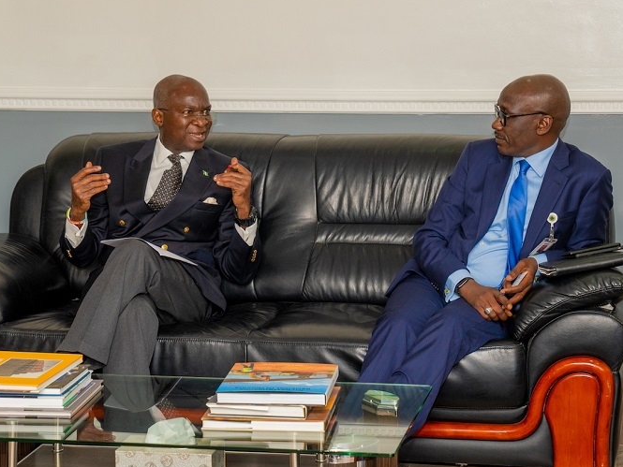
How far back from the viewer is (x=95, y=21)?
3967 mm

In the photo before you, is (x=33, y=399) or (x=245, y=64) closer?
(x=33, y=399)

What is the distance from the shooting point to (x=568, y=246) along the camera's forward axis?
10.1 feet

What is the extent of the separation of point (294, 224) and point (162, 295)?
2.17 feet

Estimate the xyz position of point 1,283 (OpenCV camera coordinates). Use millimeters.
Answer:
(-996, 160, 3133)

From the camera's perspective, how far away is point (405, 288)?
3110 mm

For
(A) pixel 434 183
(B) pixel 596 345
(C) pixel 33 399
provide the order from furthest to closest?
(A) pixel 434 183 → (B) pixel 596 345 → (C) pixel 33 399

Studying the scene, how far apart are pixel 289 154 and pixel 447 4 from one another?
0.85 metres

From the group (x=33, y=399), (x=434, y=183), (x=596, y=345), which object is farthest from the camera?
(x=434, y=183)

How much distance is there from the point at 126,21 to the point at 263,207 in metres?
1.02

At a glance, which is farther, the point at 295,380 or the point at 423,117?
the point at 423,117

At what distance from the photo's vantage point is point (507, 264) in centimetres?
309

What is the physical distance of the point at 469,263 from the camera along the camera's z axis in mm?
3137

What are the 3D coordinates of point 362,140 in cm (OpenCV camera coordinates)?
(19, -34, 360)

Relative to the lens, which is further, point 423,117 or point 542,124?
point 423,117

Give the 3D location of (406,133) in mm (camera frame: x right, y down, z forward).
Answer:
(367, -389, 3777)

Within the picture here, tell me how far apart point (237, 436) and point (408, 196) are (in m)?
1.58

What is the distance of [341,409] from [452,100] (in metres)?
1.83

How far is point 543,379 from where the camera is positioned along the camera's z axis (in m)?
2.81

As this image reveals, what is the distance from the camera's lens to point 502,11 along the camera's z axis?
3687 mm

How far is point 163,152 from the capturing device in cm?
340

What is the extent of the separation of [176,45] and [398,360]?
1.77m

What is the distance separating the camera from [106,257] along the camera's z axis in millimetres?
3421
